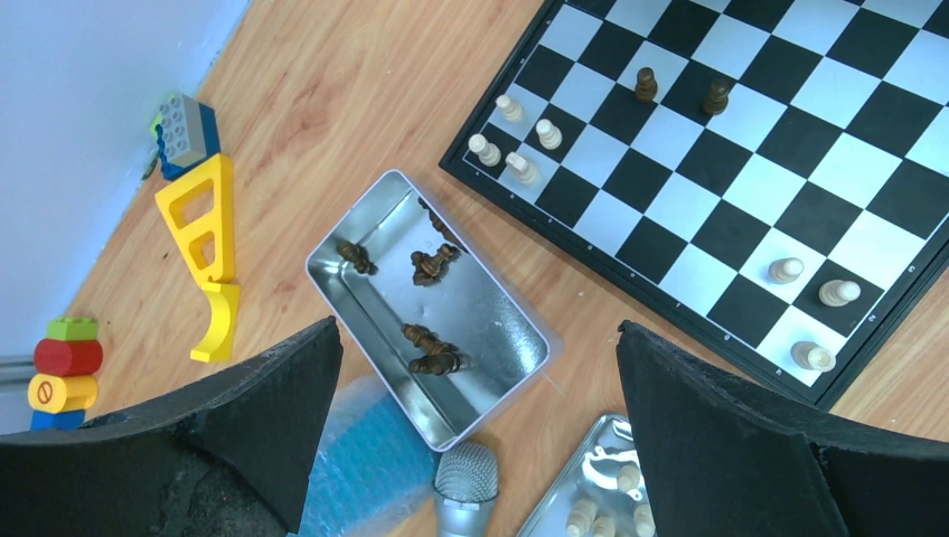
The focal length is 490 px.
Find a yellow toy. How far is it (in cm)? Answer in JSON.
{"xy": [212, 351], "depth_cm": 45.8}
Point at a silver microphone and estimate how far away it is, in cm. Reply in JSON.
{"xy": [466, 478], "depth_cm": 33.9}
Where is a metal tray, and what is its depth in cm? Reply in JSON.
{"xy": [472, 312], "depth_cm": 39.1}
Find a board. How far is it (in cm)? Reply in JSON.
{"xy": [680, 195], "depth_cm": 32.7}
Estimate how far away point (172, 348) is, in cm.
50.3
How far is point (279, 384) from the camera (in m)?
0.10
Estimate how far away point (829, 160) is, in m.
0.30
